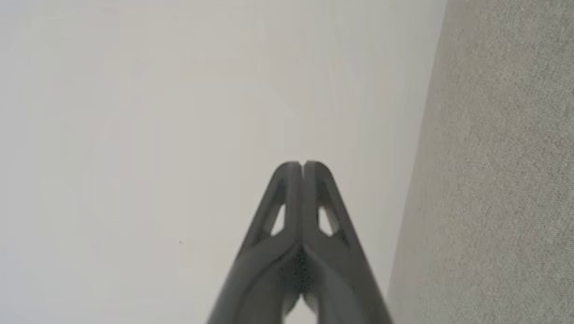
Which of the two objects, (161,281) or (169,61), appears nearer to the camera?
(169,61)

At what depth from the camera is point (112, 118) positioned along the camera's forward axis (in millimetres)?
600

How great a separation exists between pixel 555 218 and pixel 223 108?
0.45 metres

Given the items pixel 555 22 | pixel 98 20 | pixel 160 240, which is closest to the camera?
pixel 555 22

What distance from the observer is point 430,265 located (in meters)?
0.40

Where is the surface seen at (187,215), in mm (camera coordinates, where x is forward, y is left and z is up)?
(693, 143, -76)

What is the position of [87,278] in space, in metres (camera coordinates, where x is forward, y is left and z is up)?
(0.744, 0.303, -0.174)

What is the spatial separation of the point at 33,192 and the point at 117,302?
0.23m

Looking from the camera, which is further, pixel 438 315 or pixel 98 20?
pixel 98 20

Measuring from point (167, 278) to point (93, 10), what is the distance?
0.43 m

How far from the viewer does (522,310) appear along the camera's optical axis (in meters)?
0.25

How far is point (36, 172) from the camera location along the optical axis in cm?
63.3

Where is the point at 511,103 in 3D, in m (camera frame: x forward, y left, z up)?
(0.246, -0.122, 0.031)

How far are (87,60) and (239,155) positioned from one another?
8.95 inches

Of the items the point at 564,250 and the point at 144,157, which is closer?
the point at 564,250

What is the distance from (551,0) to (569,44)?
0.03m

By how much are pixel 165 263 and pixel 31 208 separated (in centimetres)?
20.6

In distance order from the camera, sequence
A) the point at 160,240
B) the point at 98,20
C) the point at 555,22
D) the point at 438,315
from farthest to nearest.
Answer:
the point at 160,240 → the point at 98,20 → the point at 438,315 → the point at 555,22

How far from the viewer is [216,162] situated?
644mm

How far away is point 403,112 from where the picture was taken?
2.070ft

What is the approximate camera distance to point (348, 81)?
0.59 m

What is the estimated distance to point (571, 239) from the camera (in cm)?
20.1

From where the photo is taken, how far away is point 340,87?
0.60m
